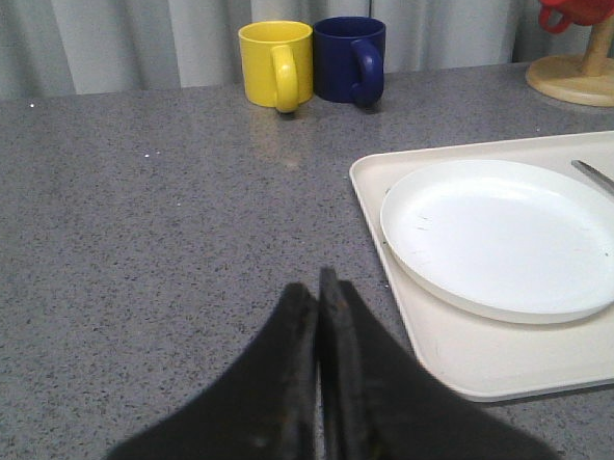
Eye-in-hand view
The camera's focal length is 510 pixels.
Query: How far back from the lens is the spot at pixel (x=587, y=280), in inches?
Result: It's about 14.1 inches away.
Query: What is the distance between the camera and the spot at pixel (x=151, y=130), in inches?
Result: Looks like 22.8 inches.
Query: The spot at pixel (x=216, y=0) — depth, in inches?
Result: It's roughly 24.6 inches from the lens.
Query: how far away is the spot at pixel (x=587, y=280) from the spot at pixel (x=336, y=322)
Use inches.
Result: That's roughly 12.6 inches.
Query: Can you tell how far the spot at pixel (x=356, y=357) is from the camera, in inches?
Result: About 3.3 inches from the camera.
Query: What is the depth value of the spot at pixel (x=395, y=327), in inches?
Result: Maybe 13.2 inches.
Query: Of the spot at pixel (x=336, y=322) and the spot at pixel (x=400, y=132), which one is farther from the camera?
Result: the spot at pixel (x=400, y=132)
